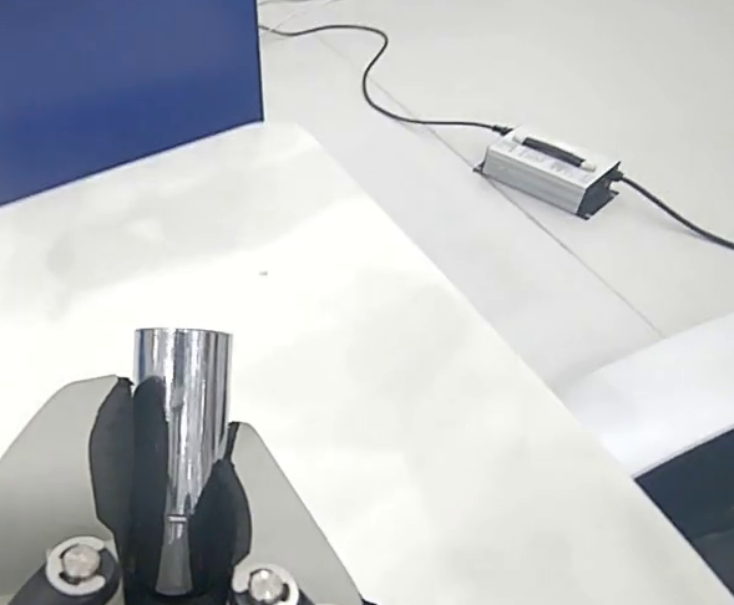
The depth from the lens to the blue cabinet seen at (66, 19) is 0.54 meters.
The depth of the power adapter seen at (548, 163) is 1.58 meters.
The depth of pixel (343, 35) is 2.23 meters.
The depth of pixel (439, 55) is 2.12 meters.
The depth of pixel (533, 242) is 1.49 meters.
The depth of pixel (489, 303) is 1.35 meters.
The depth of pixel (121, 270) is 0.47 meters.
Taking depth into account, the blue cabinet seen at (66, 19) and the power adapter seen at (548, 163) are 1.23 meters apart.
